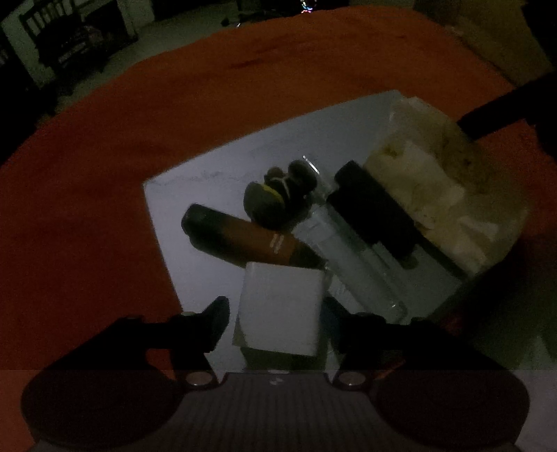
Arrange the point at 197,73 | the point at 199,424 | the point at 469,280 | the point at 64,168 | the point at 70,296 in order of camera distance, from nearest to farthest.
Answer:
1. the point at 199,424
2. the point at 469,280
3. the point at 70,296
4. the point at 64,168
5. the point at 197,73

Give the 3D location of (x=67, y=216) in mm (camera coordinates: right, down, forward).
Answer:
(-291, -39, 278)

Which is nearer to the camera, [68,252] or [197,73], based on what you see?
[68,252]

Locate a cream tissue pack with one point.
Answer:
(434, 194)

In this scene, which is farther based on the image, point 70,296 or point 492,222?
point 70,296

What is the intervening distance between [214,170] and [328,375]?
0.774 feet

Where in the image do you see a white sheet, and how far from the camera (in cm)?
[195,194], 24.5 cm

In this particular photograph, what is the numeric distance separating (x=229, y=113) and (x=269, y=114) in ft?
0.185

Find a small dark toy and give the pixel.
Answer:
[279,198]

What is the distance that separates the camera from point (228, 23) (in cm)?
136.1

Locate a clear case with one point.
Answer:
(347, 264)

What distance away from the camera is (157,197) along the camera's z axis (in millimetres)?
246

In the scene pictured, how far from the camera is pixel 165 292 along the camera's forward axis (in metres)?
0.234

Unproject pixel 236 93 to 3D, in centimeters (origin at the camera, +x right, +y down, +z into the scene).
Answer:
(-6.0, -22.8, 34.6)

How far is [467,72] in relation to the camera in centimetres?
39.6

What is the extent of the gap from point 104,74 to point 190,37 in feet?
2.314

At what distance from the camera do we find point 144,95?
367 mm

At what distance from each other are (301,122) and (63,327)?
372 millimetres

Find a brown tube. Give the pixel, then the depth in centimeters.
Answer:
[243,239], 18.8 centimeters

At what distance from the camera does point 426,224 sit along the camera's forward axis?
195 mm

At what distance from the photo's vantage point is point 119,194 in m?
0.284

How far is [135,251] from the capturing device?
9.96 inches

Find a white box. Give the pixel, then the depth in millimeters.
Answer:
[280,312], 139 millimeters
